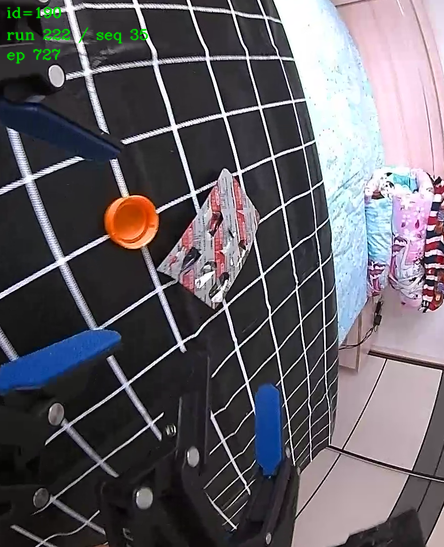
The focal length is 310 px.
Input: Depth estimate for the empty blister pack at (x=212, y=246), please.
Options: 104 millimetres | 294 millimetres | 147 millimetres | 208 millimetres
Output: 208 millimetres
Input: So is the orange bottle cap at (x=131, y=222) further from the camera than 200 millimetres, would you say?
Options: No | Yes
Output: No
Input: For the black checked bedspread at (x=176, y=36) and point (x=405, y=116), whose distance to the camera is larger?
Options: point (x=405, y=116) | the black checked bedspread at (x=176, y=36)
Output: point (x=405, y=116)
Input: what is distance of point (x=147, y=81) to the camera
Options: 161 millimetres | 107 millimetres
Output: 161 millimetres
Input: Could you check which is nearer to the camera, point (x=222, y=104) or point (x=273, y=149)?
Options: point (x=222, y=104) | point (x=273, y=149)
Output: point (x=222, y=104)
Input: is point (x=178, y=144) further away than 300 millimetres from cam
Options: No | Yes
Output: No
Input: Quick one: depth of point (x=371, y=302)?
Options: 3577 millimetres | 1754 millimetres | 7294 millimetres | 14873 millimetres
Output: 1754 millimetres
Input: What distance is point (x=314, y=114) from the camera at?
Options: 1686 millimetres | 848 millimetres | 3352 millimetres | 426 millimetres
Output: 848 millimetres
